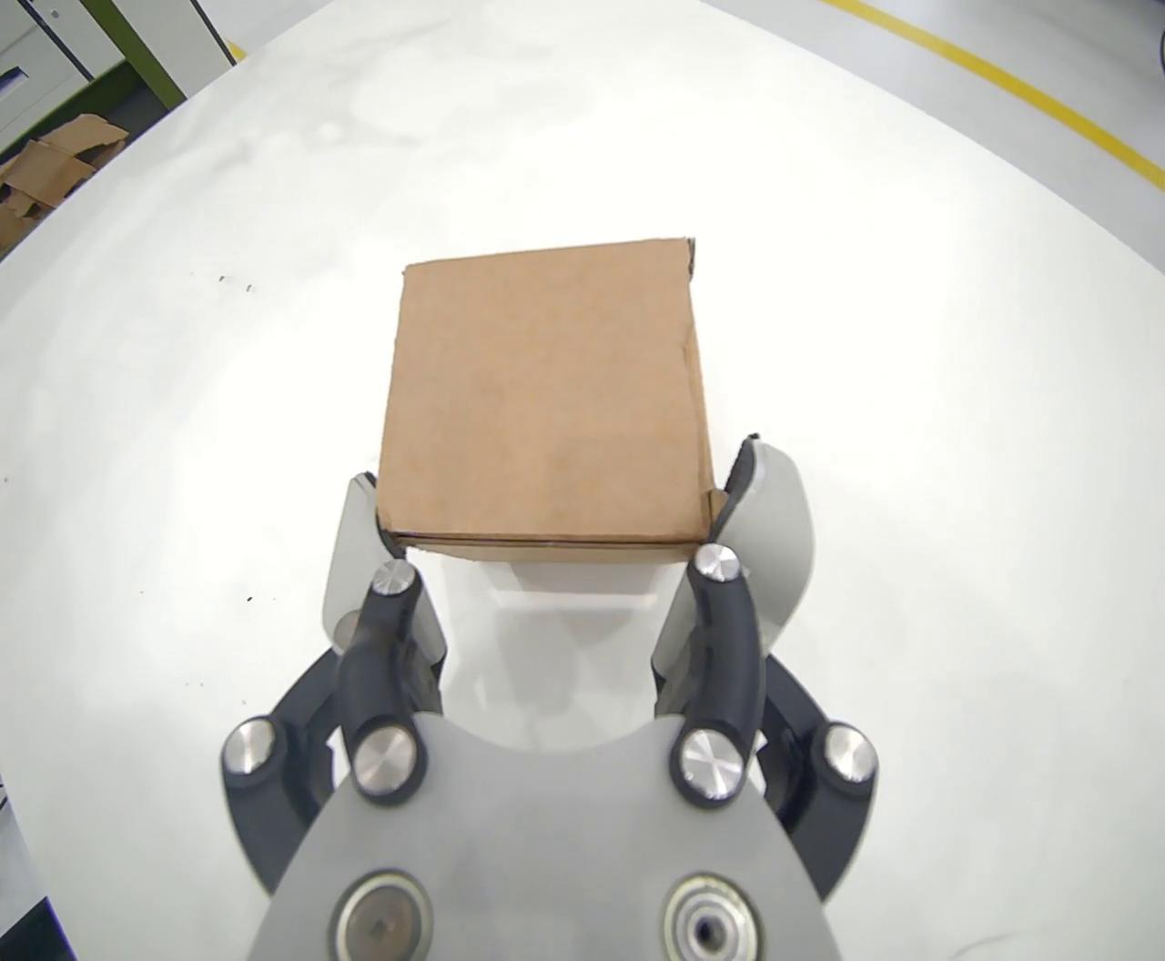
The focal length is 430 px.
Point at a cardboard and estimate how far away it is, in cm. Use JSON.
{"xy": [548, 429], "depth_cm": 10.1}
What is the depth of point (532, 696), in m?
0.163
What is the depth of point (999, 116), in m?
0.987
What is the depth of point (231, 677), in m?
0.178
